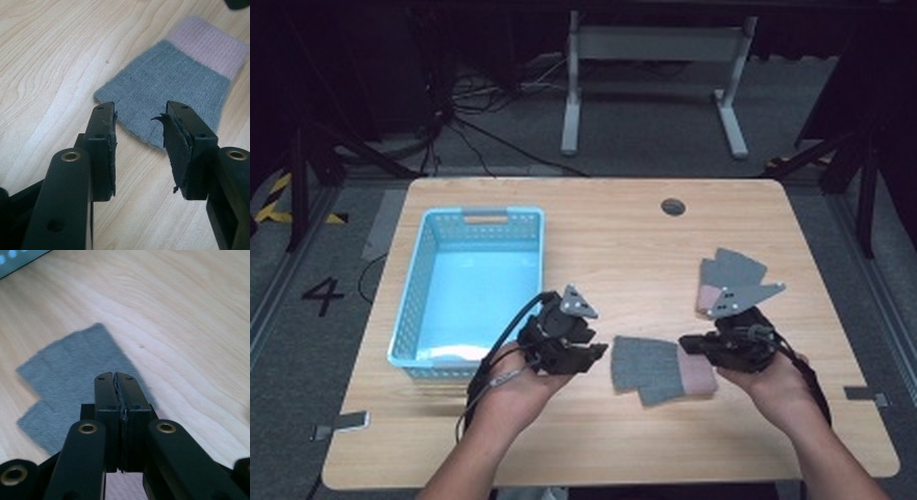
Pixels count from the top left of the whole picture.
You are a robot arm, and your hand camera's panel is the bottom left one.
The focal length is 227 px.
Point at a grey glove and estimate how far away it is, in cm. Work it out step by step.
Location: (76, 369)
Opposite edges: (28, 410), (129, 359)
Size in the image = sqrt((129 - 28)^2 + (410 - 359)^2) = 113 px
Real size ≈ 9.7 cm
Depth = focal length * real size / size in the image = 227 * 9.7 / 113 = 19.5 cm
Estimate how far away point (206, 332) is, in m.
0.22
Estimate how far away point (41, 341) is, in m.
0.22
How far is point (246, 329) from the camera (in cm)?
21.5
